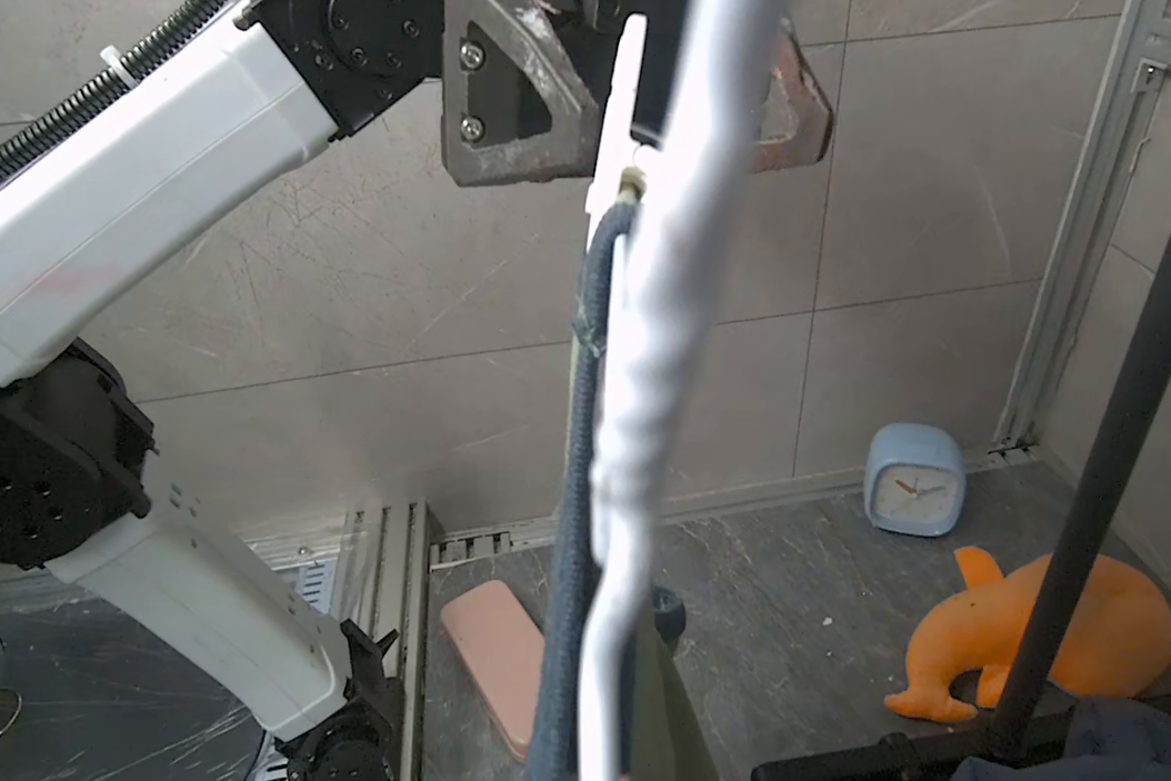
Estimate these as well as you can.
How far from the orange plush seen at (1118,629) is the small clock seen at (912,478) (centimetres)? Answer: 20.6
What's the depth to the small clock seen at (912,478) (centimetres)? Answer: 73.7
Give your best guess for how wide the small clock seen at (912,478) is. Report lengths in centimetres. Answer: 9.5
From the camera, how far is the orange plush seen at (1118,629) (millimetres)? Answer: 581
